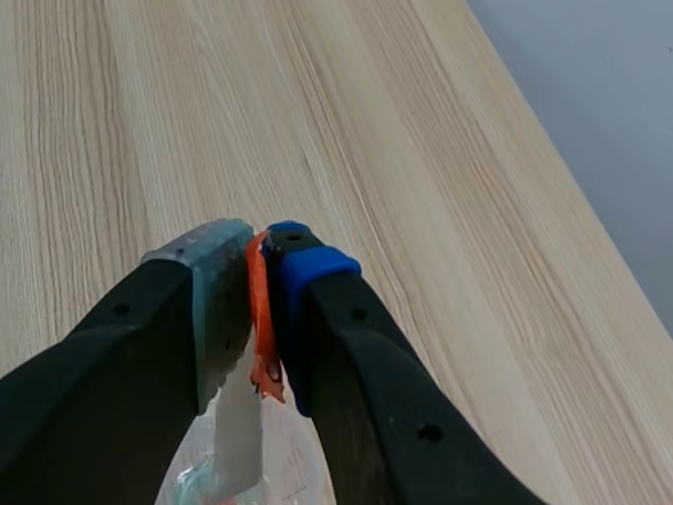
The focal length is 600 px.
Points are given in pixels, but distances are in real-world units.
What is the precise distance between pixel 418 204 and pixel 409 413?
1.536ft

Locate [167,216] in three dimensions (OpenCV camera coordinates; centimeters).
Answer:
(-13.3, -2.9, 46.7)

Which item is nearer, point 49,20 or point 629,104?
point 49,20

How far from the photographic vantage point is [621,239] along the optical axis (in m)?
1.02

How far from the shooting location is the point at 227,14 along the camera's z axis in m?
0.60

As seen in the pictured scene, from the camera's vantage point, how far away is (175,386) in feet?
0.33

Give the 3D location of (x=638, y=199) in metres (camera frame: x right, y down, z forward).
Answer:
(0.471, -0.083, 0.943)

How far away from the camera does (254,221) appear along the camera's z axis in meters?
0.48

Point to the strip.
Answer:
(230,417)

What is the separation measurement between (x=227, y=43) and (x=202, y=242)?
512mm

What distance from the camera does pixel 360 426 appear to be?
2.93 inches

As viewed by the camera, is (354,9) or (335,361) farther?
(354,9)

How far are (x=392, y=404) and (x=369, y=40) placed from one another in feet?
1.98

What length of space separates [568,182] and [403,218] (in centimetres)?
18.4

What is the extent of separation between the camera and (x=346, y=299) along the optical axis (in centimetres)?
9.7

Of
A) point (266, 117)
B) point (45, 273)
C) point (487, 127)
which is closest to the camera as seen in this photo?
point (45, 273)

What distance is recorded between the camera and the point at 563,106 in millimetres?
867

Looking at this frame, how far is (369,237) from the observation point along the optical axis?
0.50 m
